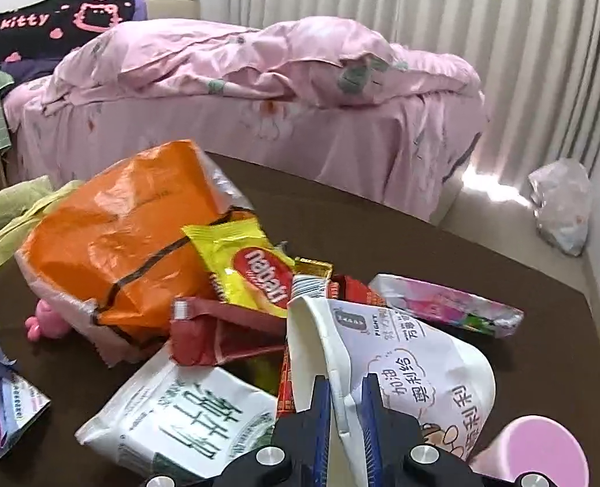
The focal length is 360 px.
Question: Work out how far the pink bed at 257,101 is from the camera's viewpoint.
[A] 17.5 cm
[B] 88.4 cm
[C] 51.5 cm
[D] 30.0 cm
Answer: C

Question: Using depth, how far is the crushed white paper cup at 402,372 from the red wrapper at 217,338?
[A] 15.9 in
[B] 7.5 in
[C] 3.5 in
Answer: C

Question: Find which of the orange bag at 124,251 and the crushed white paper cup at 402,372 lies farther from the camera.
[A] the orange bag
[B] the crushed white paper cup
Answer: A

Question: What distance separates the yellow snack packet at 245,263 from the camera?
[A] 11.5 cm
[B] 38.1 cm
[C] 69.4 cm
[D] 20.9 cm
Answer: D

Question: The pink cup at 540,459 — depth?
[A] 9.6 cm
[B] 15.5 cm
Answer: A

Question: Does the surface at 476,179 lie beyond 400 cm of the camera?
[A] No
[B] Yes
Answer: A

